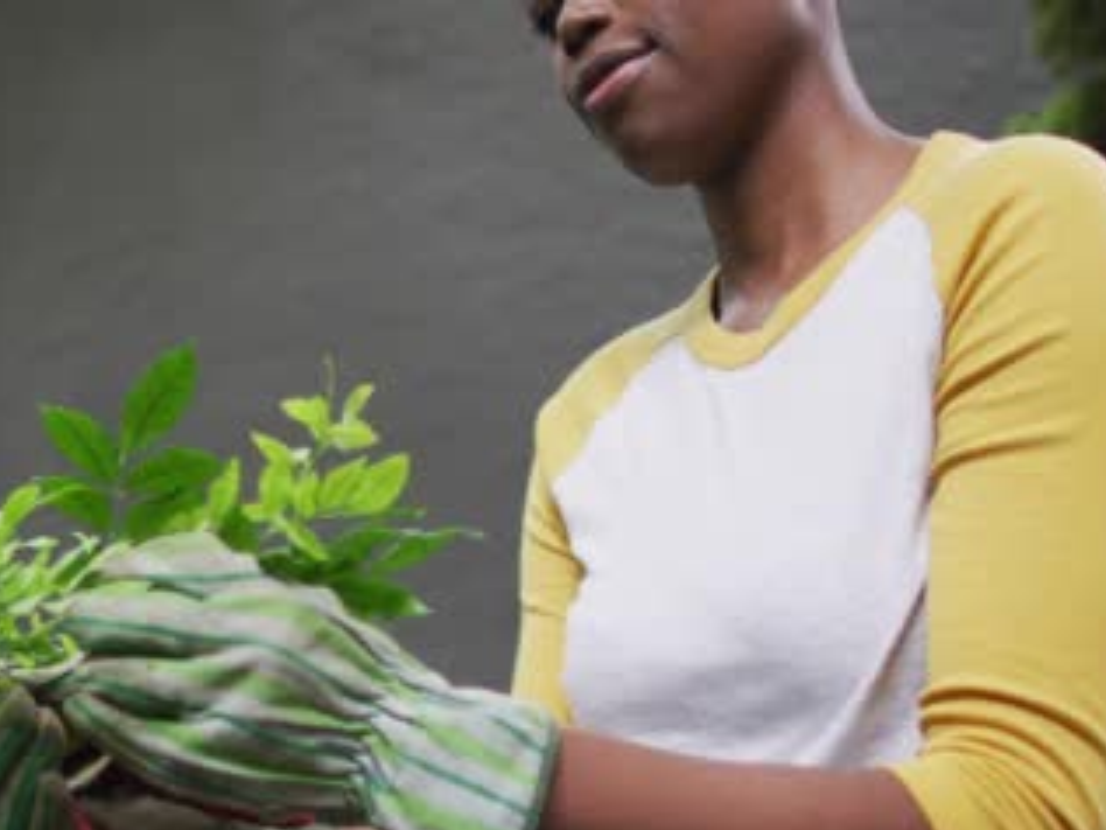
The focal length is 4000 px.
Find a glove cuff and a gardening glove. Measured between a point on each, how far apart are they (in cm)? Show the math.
Glove cuff: pixel (463, 789), depth ≈ 165.0 cm
Gardening glove: pixel (302, 716), depth ≈ 165.8 cm
Difference in the image plane ≈ 7.3 cm
Depth difference = 165.8 − 165.0 = 0.8 cm
Distance = √(difference in the image plane² + depth difference²) = √(7.3² + 0.8²) = 7.3 cm
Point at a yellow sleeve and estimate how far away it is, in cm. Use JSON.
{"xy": [1041, 541], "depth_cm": 175.2}
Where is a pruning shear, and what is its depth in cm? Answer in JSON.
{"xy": [82, 824], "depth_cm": 173.1}
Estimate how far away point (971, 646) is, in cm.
174.7
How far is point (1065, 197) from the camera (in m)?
1.835
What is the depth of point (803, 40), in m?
1.995
